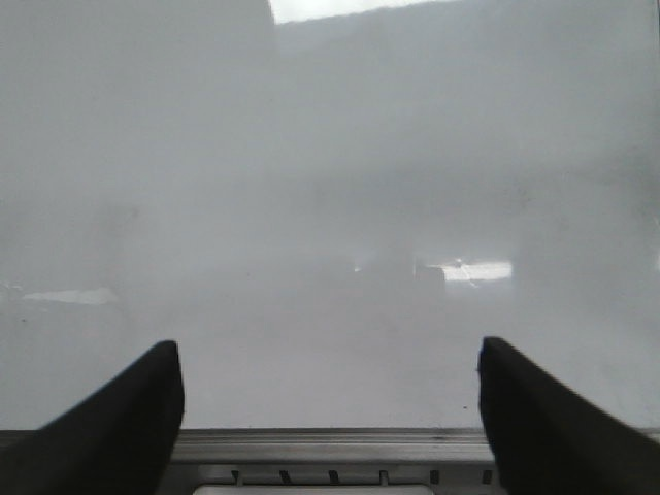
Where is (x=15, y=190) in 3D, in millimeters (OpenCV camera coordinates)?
(-199, -29, 319)

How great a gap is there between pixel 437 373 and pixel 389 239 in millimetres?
82

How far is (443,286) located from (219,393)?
0.149 m

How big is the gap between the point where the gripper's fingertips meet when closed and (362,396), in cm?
19.0

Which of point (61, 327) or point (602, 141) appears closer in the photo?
point (602, 141)

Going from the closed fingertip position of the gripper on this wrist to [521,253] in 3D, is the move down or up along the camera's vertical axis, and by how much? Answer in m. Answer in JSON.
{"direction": "up", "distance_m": 0.023}

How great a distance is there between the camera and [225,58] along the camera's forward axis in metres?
0.302

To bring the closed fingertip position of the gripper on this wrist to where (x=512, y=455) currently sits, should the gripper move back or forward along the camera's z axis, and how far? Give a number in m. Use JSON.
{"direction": "back", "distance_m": 0.021}

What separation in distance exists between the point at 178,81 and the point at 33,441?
0.267 meters

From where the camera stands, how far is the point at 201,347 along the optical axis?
0.308 m

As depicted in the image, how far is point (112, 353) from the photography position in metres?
0.314

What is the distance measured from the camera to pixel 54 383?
0.319 meters

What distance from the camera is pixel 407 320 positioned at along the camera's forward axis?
29.3cm

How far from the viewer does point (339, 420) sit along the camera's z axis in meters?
0.298

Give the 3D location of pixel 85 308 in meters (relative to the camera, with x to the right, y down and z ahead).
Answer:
(-0.155, 0.045, 0.316)

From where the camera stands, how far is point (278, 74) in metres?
0.299

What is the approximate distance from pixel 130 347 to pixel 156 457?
0.777 ft

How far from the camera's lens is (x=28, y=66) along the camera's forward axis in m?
0.316

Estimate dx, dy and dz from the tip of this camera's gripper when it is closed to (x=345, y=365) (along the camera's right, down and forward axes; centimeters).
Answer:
(0.6, 4.4, 18.0)

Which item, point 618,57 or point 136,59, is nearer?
point 618,57

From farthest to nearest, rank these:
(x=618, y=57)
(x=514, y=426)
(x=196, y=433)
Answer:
(x=196, y=433) → (x=618, y=57) → (x=514, y=426)

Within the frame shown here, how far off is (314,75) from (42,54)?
170 millimetres

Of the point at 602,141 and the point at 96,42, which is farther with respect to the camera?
the point at 96,42

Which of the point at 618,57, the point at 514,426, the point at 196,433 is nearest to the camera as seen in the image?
the point at 514,426

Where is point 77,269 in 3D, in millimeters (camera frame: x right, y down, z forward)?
(-159, 20, 316)

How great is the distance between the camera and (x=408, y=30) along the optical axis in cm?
29.0
